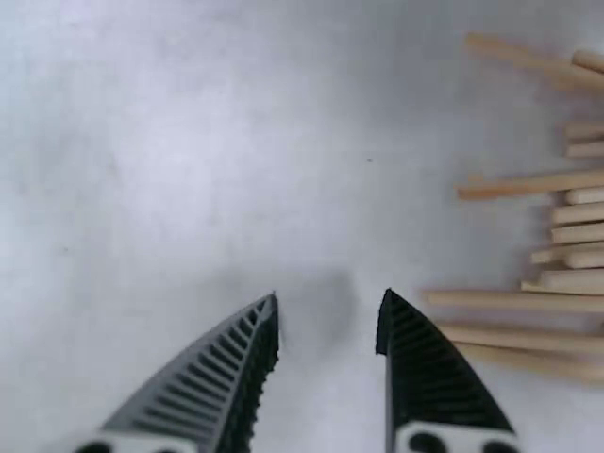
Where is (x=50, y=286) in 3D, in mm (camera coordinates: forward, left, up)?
(144, 81, -22)

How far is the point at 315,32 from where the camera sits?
0.472 ft

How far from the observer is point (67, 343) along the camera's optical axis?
0.142 metres

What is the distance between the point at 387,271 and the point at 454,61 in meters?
0.072

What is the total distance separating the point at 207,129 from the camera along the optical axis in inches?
5.66

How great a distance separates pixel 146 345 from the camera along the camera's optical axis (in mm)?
140

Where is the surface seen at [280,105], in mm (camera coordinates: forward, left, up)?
(143, 4, 39)

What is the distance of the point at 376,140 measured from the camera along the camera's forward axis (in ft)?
0.461

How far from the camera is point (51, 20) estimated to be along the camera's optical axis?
0.488ft

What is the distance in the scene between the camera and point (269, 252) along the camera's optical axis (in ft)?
0.460

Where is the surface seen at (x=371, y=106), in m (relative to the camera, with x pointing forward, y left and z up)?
(0.141, -0.026, 0.038)

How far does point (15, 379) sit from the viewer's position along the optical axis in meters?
0.142

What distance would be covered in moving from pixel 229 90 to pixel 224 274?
6.1 centimetres

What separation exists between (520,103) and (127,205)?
13.2cm

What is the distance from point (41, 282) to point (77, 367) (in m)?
0.031

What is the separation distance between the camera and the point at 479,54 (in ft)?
0.460

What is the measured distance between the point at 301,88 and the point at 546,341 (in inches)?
4.38

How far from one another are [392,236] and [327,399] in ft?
0.183
